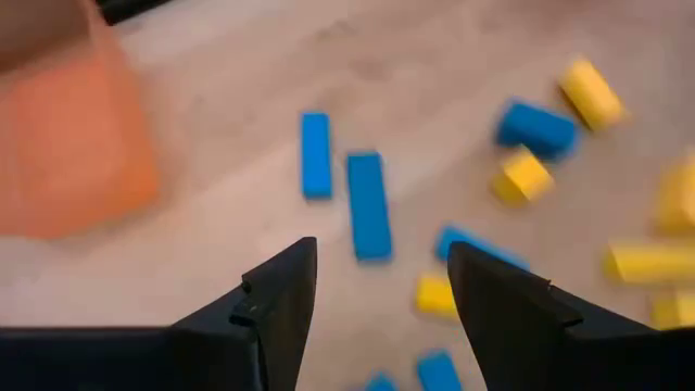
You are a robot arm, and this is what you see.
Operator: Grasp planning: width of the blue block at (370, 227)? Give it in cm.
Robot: Around 2.9 centimetres, I'd say.
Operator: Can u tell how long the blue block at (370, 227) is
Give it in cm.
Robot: Looks like 9.0 centimetres.
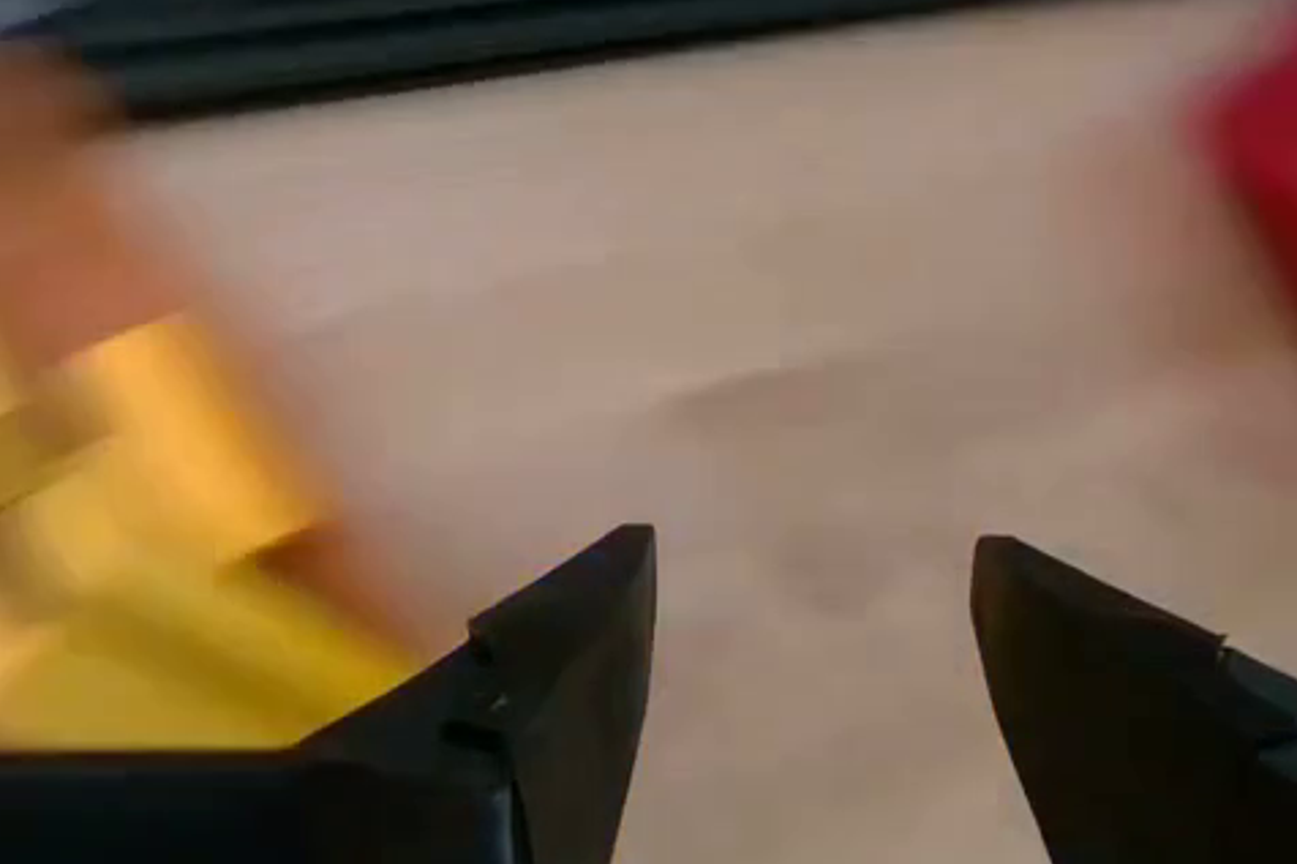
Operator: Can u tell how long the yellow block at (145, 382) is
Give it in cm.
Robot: Looks like 5.8 centimetres.
